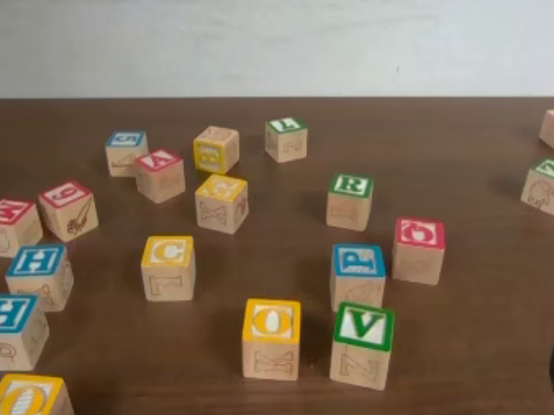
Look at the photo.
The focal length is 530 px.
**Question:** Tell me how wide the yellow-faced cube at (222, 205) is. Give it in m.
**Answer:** 0.040 metres

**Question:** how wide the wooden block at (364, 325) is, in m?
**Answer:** 0.029 metres

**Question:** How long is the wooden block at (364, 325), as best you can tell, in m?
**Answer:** 0.040 metres

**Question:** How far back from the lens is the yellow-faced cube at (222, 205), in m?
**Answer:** 0.391 metres

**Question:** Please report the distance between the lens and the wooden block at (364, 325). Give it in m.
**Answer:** 0.284 metres

